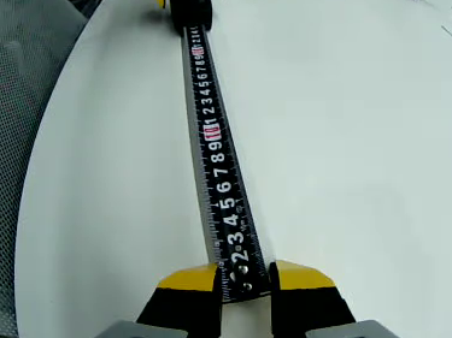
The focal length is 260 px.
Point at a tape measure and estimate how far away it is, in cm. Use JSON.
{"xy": [227, 219], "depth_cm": 13.5}
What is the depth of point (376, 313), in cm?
10.5
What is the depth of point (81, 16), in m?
0.327
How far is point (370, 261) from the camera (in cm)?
12.4
